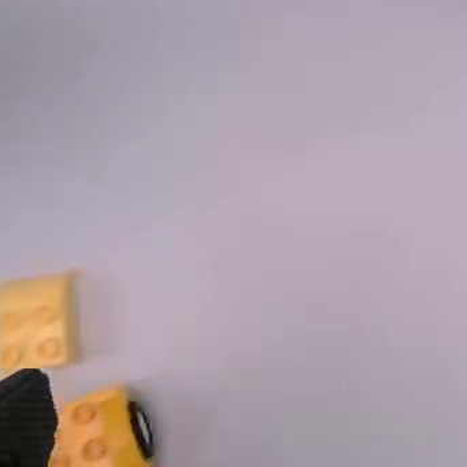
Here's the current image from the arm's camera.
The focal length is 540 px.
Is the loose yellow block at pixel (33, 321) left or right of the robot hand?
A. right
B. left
B
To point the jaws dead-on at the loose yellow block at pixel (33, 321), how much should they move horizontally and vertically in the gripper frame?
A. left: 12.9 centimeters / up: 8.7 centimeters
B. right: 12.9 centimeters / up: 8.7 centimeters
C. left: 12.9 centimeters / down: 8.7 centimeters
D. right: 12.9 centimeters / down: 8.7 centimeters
C
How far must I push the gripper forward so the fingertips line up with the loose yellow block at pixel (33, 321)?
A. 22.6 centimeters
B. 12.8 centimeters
B
